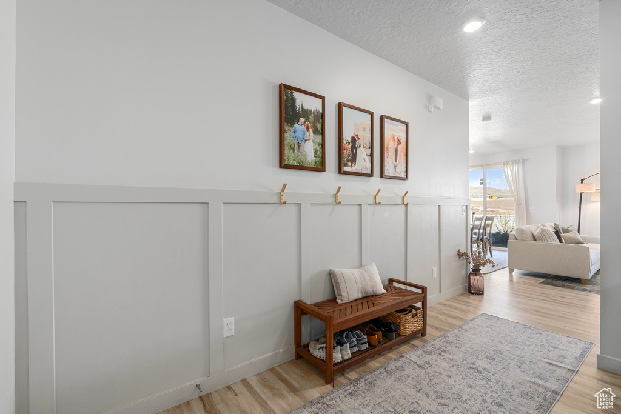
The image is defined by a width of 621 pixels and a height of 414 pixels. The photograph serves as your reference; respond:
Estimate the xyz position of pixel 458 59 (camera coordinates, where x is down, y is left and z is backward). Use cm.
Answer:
(-139, -139, -268)

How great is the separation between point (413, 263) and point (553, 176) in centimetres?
598

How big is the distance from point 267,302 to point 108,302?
907mm

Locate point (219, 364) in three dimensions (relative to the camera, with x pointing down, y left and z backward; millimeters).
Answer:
(965, 559, -1750)

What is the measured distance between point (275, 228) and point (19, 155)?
1.32 meters

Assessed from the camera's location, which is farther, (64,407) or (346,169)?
(346,169)

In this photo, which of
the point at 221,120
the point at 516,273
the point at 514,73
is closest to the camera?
the point at 221,120

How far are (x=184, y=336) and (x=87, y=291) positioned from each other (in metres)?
0.55

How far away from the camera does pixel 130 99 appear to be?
4.91 feet

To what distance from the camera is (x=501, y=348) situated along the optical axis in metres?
2.22

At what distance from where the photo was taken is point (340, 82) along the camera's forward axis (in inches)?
93.6

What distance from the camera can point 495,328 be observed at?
258cm

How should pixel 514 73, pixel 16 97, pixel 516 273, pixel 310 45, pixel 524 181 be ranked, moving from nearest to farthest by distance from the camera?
pixel 16 97 < pixel 310 45 < pixel 514 73 < pixel 516 273 < pixel 524 181

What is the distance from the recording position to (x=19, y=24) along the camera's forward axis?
1.24m

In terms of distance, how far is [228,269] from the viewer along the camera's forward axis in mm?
1794

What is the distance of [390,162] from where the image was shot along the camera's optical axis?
2.74 m

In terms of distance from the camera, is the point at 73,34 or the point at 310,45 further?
the point at 310,45

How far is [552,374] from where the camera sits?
6.12 feet

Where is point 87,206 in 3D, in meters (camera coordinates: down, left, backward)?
(0.00, 1.09, -1.39)

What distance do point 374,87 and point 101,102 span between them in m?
2.12

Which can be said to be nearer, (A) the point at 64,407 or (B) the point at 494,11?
(A) the point at 64,407

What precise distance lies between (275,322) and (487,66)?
307cm

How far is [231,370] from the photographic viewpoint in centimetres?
180
